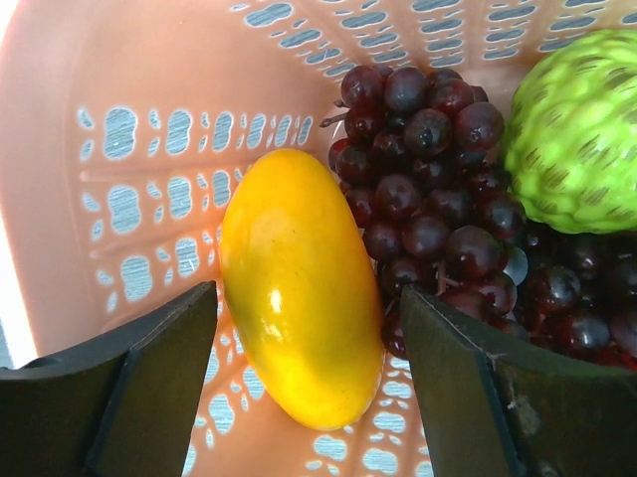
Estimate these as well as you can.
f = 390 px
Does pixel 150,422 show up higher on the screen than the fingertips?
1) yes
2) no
2) no
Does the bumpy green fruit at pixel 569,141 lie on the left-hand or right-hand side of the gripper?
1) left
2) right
2) right
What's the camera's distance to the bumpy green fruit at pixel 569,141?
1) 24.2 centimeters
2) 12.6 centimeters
2) 12.6 centimeters
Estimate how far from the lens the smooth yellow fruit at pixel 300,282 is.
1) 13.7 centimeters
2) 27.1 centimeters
1) 13.7 centimeters
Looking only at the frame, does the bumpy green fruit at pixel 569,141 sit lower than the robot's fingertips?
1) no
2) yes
1) no
